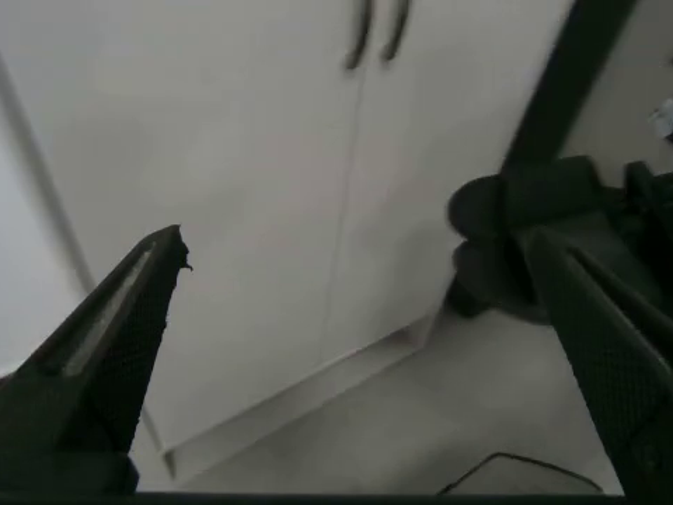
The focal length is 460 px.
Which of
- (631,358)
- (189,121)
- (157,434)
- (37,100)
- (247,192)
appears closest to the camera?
(631,358)

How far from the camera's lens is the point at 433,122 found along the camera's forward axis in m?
0.382

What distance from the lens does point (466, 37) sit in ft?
1.132

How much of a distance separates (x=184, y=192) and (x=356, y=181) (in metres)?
0.147

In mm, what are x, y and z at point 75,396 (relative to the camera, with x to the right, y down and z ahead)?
(-43, 23, 72)

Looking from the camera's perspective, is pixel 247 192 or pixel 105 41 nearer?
pixel 105 41

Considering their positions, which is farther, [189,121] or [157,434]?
[157,434]

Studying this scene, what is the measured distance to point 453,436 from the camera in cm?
75.9

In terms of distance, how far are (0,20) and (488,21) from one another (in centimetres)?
31.6

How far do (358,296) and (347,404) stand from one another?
1.098 feet

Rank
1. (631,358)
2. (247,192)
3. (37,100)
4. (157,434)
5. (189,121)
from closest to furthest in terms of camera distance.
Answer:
(631,358)
(37,100)
(189,121)
(247,192)
(157,434)

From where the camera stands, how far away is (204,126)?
0.251 m

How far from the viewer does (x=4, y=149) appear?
0.193m

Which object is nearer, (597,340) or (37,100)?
(597,340)

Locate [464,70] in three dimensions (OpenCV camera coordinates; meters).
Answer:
(0.101, -0.144, 0.368)

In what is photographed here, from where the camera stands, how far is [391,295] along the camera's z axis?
53.9 cm

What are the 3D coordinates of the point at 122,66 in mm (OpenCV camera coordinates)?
(-97, -84, 204)

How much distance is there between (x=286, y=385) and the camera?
0.529m

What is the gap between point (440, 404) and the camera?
784mm

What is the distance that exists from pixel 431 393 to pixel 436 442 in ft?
0.269

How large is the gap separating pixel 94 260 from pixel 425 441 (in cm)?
63.7

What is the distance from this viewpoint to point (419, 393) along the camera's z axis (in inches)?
31.13

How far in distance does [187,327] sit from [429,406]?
0.550m
